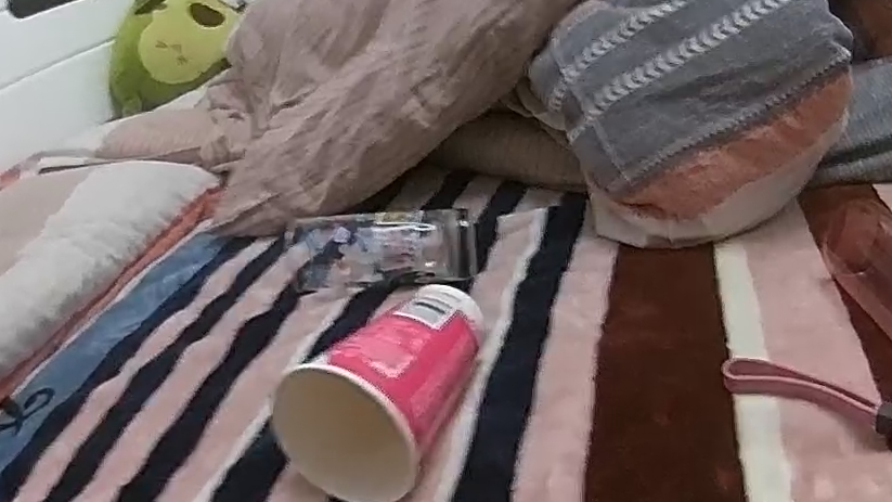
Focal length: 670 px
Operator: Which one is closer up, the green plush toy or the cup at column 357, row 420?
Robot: The cup.
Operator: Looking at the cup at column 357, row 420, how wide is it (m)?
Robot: 0.072 m.
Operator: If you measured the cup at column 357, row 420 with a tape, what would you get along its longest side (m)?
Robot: 0.129 m.
